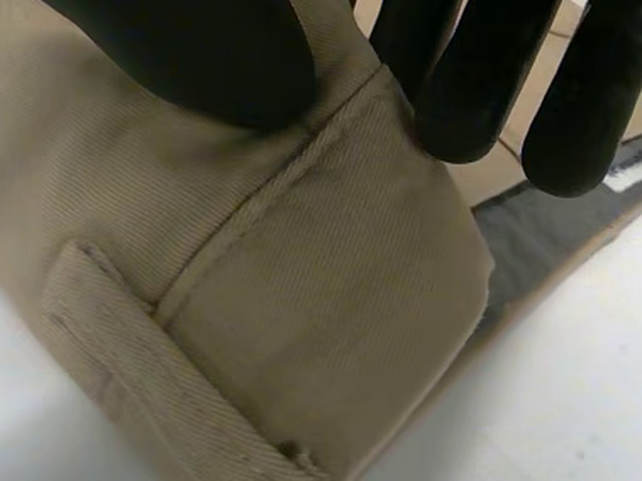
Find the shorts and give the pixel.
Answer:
[336, 287]

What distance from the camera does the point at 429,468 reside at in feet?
0.472

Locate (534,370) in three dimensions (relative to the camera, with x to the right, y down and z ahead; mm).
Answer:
(55, 33, 171)

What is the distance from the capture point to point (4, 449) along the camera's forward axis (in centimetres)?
12.7

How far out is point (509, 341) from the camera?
0.578 feet

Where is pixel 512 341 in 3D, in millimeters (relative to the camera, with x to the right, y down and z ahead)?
(51, 26, 177)

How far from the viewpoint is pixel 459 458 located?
0.147 meters

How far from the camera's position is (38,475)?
0.126m

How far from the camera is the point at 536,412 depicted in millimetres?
161

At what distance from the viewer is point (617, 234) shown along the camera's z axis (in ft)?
0.768

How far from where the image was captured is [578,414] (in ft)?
0.539
